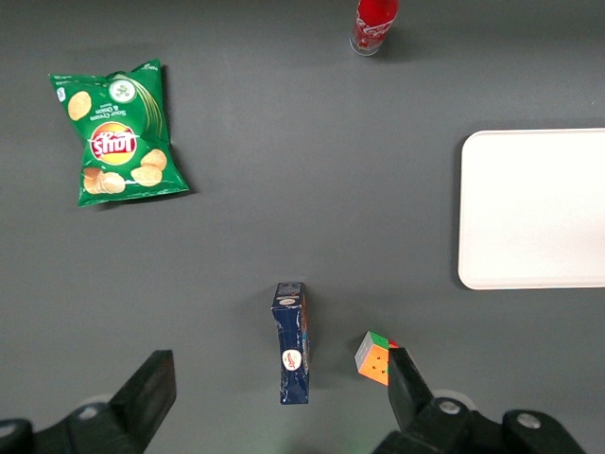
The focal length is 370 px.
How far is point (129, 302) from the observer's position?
1.868 feet

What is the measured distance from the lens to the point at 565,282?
0.563m

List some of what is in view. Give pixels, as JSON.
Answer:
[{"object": "tray", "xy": [534, 208]}, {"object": "cookie box", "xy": [291, 342]}]

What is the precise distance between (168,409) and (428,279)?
1.589ft

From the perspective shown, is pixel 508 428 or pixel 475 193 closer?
pixel 508 428

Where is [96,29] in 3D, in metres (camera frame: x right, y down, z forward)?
(-0.296, -0.287, 0.518)

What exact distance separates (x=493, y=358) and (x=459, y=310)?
101mm

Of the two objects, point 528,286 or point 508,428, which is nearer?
point 508,428

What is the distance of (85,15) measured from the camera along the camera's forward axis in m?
0.516

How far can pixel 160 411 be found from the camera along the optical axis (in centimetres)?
13.5

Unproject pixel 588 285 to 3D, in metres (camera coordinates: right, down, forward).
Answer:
(0.438, 0.082, 0.564)

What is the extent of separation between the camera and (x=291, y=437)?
0.614 m

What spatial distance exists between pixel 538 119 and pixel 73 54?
67.4 cm

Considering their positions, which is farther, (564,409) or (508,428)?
(564,409)

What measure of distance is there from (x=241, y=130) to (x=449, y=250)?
35.6 centimetres

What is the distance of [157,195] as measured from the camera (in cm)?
54.7

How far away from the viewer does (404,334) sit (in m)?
0.578

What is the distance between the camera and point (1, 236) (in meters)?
0.555
